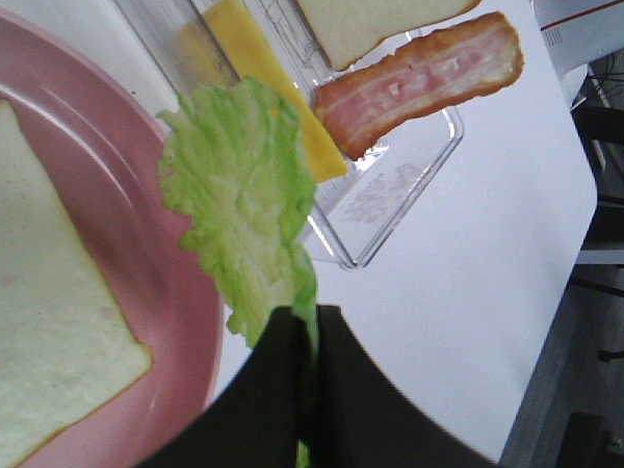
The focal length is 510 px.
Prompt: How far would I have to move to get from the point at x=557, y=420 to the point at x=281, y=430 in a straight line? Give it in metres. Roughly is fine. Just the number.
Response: 2.43

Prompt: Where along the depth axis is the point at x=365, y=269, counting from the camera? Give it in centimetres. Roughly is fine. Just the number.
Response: 32

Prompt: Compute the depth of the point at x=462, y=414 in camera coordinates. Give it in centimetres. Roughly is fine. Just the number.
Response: 38

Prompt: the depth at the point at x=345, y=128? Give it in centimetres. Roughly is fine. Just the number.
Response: 31

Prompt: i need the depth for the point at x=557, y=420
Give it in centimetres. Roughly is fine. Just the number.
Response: 216

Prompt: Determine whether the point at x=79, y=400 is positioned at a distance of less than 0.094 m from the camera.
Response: No.

